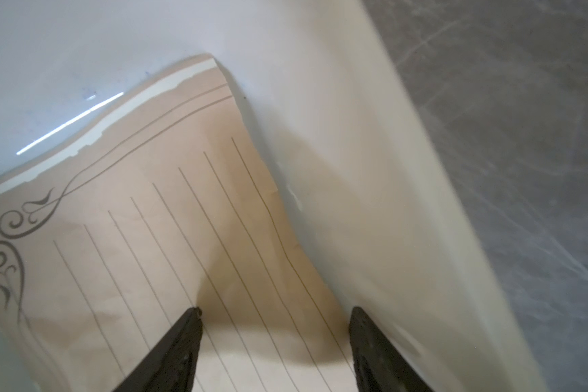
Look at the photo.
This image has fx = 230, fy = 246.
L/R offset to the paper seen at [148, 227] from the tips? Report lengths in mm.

54 mm left

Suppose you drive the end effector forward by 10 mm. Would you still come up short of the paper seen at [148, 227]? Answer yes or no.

Yes

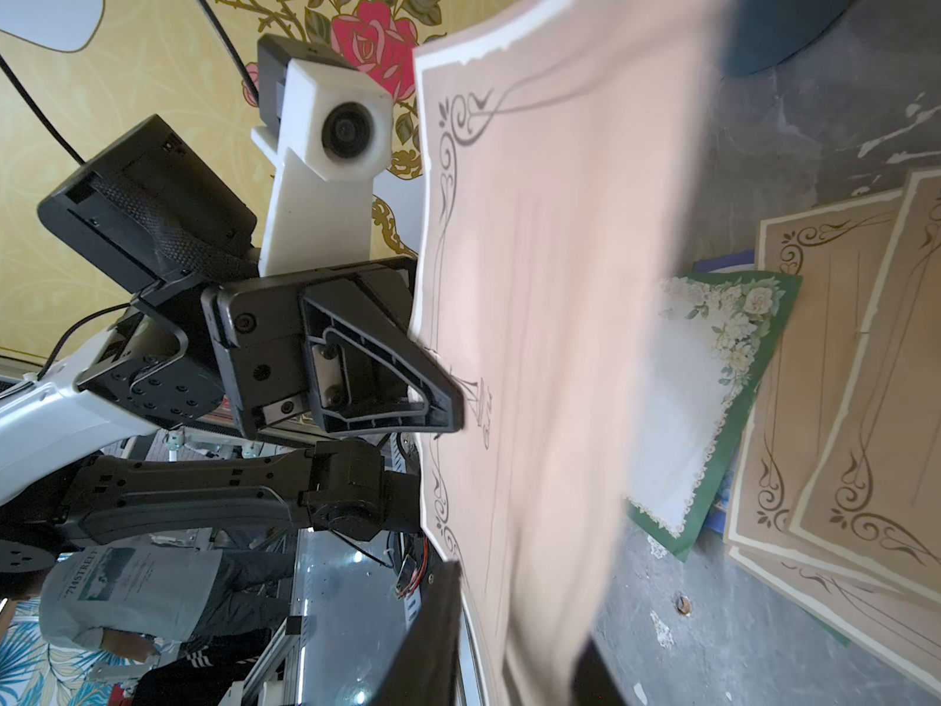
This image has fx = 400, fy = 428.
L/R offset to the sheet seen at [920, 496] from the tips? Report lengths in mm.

177 mm right

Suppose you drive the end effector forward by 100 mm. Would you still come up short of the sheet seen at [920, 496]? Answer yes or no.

No

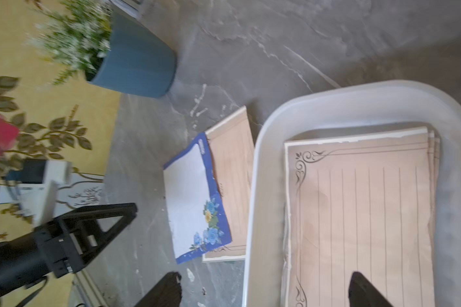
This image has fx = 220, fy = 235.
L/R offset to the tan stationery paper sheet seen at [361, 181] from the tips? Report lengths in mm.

96 mm right

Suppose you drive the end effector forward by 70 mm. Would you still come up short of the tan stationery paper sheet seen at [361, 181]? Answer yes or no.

Yes

